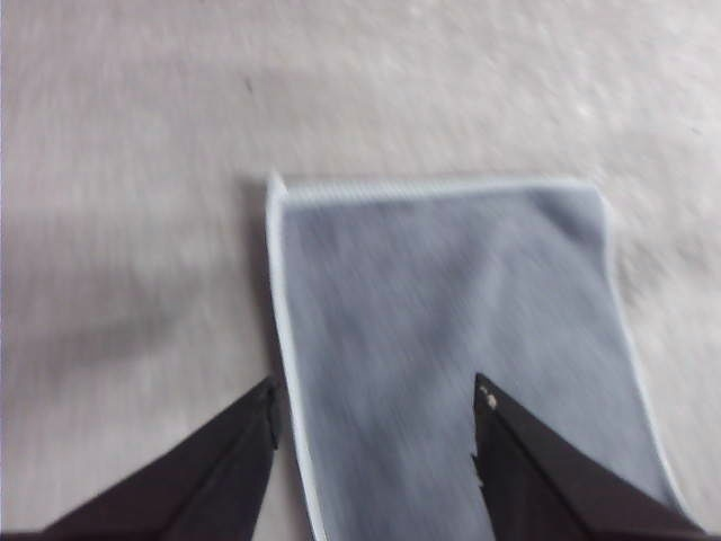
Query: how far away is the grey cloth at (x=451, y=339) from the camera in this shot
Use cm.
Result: 25.7cm
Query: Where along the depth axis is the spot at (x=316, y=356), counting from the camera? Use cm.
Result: 21.5cm
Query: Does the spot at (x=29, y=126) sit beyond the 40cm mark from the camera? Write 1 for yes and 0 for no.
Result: 0
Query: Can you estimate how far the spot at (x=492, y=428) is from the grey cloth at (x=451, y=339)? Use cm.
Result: 15.5cm
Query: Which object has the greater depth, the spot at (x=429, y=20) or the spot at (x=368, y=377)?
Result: The spot at (x=429, y=20)
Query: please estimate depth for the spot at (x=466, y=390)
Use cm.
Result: 25.2cm
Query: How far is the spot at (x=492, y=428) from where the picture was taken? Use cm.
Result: 10.3cm
